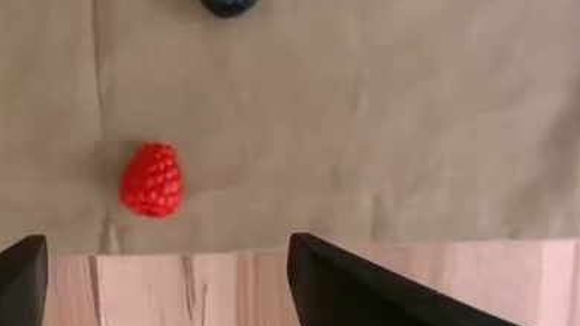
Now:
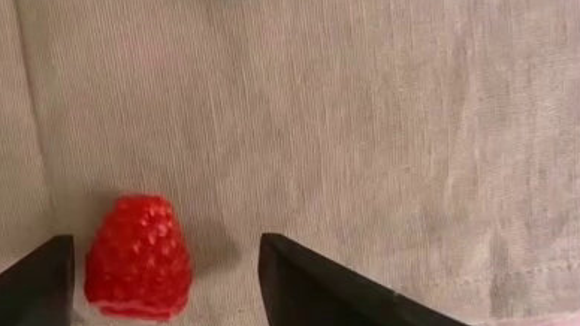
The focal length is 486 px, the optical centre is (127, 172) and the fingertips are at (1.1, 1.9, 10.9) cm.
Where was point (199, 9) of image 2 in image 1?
[201, 38]
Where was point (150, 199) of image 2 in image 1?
[163, 146]
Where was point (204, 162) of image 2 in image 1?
[198, 127]
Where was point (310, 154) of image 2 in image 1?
[262, 129]
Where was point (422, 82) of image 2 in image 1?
[333, 93]
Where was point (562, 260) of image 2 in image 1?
[416, 210]
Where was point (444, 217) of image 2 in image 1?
[344, 177]
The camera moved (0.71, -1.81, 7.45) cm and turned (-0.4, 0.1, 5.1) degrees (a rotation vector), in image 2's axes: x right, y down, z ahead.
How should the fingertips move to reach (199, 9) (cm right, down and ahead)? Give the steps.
In image 1: (201, 38)
Lens distortion: small
Corrected for the turn = (201, 38) rotated by (0.4, -0.1, -5.1) degrees = (188, 28)
Disparity in y = 28 - 9 = 19 px
Pixels from centre = 28 - 172 = -144 px
Depth = (focal length * move down - pixels from centre * move ahead) / disparity = (486 * (-1.81) - (-144) * 7.45) / 19 = (-879.66 - (-1072.8)) / 19 = 193.14 / 19 = 10.2 cm
Right of the camera = (x - centre x) * depth / focal length = (199 - 127) * 10.2 / 486 = 1.5 cm
Down from the camera = (y - centre y) * depth / focal length = (9 - 172) * 10.2 / 486 = -3.4 cm
Offset = (right, down, depth) - fingertips = (1.5, -3.4, 10.2) - (1.1, 1.9, 10.9) = (0.4, -5.3, -0.7) cm
If I closed now, would that point be between the fingertips? no
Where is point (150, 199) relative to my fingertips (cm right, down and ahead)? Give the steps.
In image 1: (163, 146)
Lens distortion: small
Corrected for the turn = (163, 146) rotated by (0.4, -0.1, -5.1) degrees = (160, 140)
Disparity in y = 140 - 199 = -59 px
Pixels from centre = 140 - 172 = -32 px
Depth = (focal length * move down - pixels from centre * move ahead) / disparity = (486 * (-1.81) - (-32) * 7.45) / (-59) = (-879.66 - (-238.4)) / (-59) = -641.26 / (-59) = 10.9 cm
Right of the camera = (x - centre x) * depth / focal length = (150 - 127) * 10.9 / 486 = 0.5 cm
Down from the camera = (y - centre y) * depth / focal length = (199 - 172) * 10.9 / 486 = 0.6 cm
Offset = (right, down, depth) - fingertips = (0.5, 0.6, 10.9) - (1.1, 1.9, 10.9) = (-0.6, -1.3, 0.0) cm
If I closed now, would that point be between the fingertips? maybe
